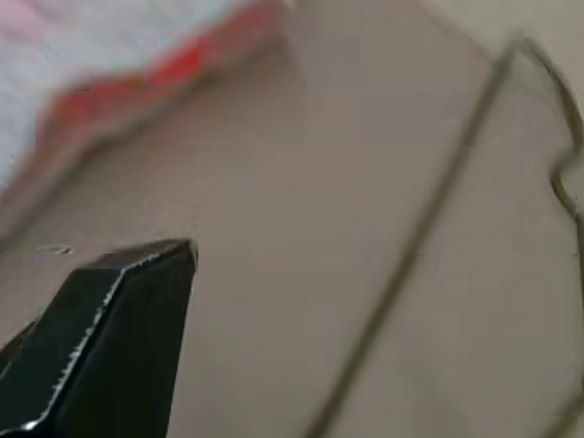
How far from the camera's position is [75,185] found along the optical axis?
20.7 centimetres

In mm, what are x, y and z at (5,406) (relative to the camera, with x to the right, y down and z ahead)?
(-25, 16, 60)

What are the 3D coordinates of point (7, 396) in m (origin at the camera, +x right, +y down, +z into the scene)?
(-0.025, 0.016, 0.061)

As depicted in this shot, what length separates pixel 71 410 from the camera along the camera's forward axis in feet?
0.202

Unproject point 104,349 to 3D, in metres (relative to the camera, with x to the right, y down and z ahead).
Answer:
(-0.018, 0.013, 0.068)

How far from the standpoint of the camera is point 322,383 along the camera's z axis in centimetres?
20.3

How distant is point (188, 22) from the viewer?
0.727 feet

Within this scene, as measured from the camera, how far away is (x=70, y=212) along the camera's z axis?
0.202 meters

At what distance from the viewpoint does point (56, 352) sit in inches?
2.58

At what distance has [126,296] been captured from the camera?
0.074 metres

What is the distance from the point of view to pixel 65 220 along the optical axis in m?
0.200

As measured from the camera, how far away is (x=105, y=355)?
6.8 cm
